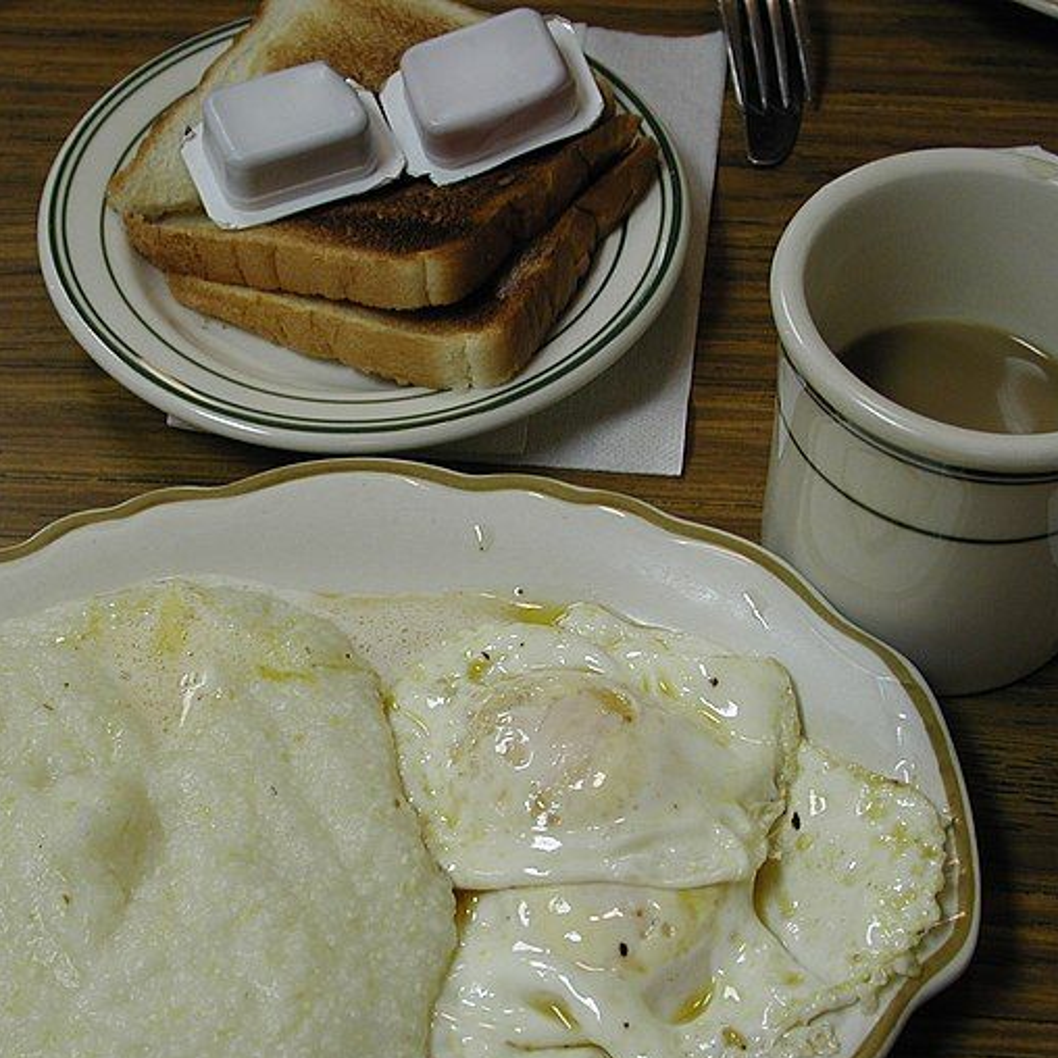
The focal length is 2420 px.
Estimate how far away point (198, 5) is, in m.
0.779
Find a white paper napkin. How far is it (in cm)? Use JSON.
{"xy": [667, 348], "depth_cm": 66.9}
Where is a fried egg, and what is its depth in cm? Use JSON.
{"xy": [698, 948], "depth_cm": 53.8}
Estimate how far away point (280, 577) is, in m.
0.611
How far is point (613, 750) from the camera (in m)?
0.555
